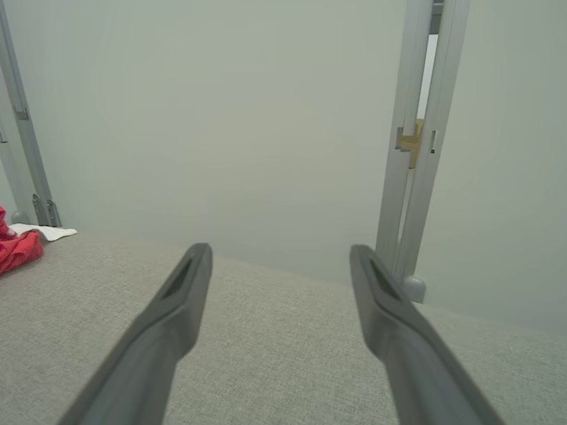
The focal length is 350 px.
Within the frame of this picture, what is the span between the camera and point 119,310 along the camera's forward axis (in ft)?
1.05

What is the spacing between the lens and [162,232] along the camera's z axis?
2.801ft

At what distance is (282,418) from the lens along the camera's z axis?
219 mm

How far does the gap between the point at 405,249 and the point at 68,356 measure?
1.760 ft

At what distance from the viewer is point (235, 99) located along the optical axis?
66.0cm

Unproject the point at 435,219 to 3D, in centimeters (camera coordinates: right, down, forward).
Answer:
(25.4, 1.2, 58.9)

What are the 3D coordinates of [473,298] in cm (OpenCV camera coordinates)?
(32.8, 14.8, 60.3)

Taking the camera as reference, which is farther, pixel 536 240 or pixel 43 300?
pixel 536 240

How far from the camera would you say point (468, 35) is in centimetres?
49.3

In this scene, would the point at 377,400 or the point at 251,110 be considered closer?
the point at 377,400

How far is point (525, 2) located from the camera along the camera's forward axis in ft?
1.50

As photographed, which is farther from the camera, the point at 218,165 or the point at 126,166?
the point at 126,166

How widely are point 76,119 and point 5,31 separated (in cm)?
28.4

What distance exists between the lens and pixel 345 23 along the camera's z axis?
0.55 m

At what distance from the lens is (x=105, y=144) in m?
0.84

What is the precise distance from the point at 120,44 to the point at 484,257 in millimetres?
814

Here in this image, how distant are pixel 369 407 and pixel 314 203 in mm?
458

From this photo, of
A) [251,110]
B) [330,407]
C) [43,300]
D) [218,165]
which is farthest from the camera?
[218,165]

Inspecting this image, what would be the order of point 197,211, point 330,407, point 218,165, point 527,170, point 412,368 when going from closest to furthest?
1. point 412,368
2. point 330,407
3. point 527,170
4. point 218,165
5. point 197,211

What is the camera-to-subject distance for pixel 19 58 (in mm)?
854

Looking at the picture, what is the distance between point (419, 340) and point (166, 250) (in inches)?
16.64

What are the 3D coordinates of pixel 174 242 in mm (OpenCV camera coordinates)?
(-271, 75, 846)

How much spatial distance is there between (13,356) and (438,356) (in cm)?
32.7
